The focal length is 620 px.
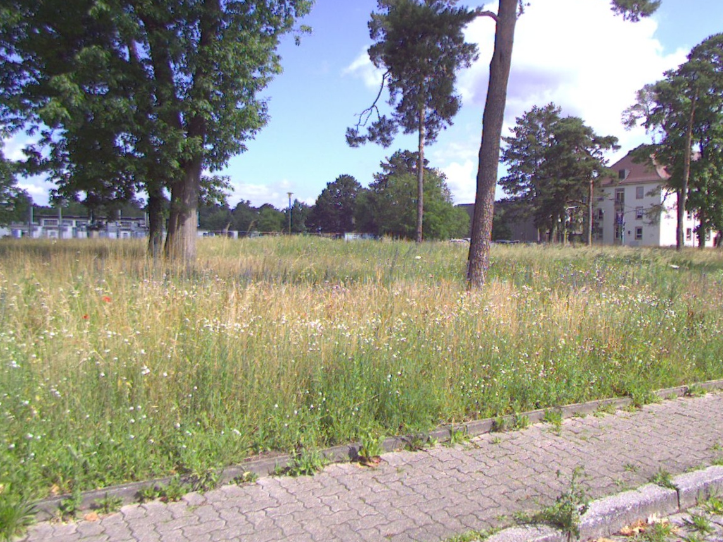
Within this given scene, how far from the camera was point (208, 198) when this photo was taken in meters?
27.4

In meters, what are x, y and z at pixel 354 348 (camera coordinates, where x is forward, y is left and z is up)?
(4.98, 0.05, -0.59)

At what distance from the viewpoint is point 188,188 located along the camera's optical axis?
84.1 ft

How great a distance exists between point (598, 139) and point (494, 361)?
204ft

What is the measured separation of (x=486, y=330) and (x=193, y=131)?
22201 millimetres

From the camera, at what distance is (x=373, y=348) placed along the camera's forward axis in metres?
5.18

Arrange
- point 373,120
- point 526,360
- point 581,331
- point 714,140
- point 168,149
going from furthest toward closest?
point 714,140 → point 168,149 → point 373,120 → point 581,331 → point 526,360

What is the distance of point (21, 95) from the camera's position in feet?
75.1

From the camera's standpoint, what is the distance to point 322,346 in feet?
16.7

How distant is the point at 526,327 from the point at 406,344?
1.48 meters

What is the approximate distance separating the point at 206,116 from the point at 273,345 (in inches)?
927

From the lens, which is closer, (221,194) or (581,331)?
(581,331)

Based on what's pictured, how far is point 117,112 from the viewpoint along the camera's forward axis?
21666mm

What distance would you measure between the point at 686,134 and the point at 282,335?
5714 centimetres

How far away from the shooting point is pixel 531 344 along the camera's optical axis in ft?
18.3

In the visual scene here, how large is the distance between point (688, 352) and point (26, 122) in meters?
23.2

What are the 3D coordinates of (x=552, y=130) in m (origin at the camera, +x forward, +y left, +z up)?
(64.28, -19.83, 14.07)

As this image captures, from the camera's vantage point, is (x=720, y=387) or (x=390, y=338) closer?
(x=390, y=338)

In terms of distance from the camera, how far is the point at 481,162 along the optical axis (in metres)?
15.6

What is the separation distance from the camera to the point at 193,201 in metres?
26.0

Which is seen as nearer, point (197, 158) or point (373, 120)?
point (373, 120)

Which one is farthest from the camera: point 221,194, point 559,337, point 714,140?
point 714,140

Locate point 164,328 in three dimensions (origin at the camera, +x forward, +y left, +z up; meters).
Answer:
(4.69, 1.48, -0.41)
